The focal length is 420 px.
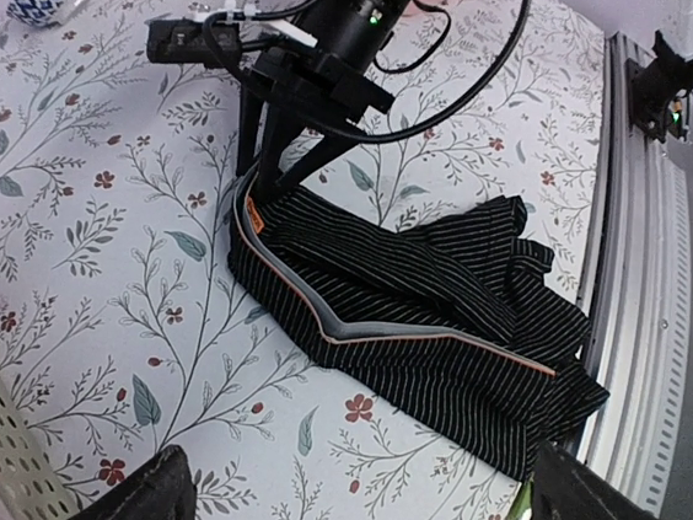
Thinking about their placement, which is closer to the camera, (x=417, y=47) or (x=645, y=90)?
(x=417, y=47)

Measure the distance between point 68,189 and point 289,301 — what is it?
0.198 meters

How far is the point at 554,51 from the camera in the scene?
1.623 feet

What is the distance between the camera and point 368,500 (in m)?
0.233

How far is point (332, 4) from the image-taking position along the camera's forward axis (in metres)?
0.226

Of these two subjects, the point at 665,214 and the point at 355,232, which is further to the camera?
the point at 665,214

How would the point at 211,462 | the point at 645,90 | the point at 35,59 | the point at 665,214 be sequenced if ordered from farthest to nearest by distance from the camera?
the point at 645,90 → the point at 665,214 → the point at 35,59 → the point at 211,462

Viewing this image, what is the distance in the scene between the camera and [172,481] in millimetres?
84

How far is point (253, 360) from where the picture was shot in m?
0.255

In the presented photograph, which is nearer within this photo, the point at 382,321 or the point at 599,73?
the point at 382,321

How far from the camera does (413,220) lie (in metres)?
0.322

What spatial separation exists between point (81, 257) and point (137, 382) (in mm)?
98

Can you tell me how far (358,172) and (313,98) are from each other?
94mm

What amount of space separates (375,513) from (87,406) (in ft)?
0.633

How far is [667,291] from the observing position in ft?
1.167

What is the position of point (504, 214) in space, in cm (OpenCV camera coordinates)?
(12.6, -3.6, 31.6)

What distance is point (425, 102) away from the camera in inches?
14.98

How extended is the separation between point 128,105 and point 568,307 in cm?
39.8

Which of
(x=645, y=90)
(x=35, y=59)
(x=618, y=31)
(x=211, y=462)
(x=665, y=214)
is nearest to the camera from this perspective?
(x=211, y=462)

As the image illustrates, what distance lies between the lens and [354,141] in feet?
0.812

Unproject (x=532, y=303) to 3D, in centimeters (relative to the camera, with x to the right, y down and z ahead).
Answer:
(14.1, 3.3, 29.5)

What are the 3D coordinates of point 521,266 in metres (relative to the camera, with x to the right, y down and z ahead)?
(0.134, 0.005, 0.302)

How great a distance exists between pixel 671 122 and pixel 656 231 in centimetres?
26.4
